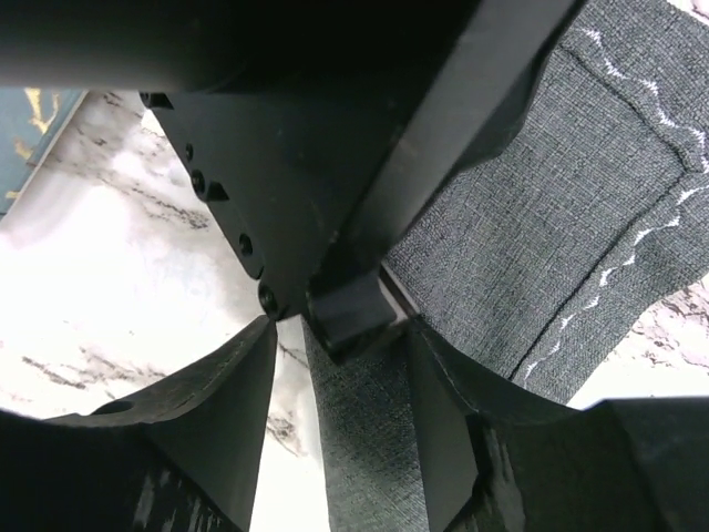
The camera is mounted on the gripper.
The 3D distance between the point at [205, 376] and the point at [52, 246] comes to 0.127m.
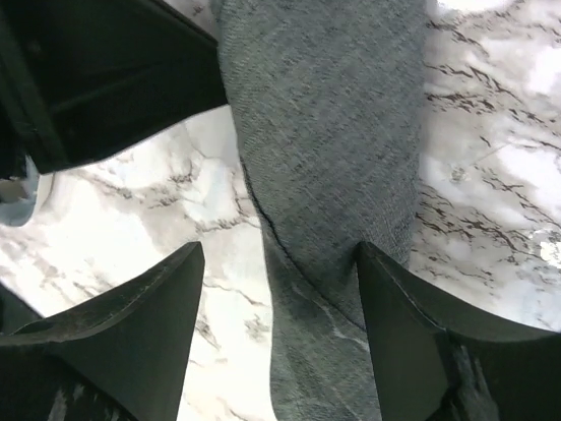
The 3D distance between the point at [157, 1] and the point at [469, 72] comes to 0.112m.
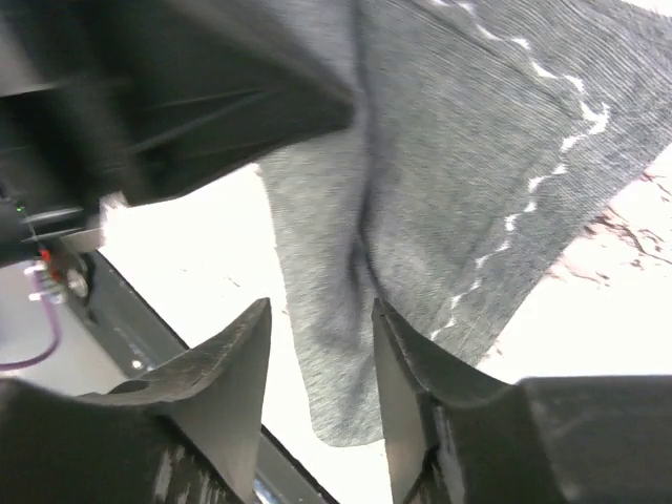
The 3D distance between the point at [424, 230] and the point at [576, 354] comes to 0.077m.
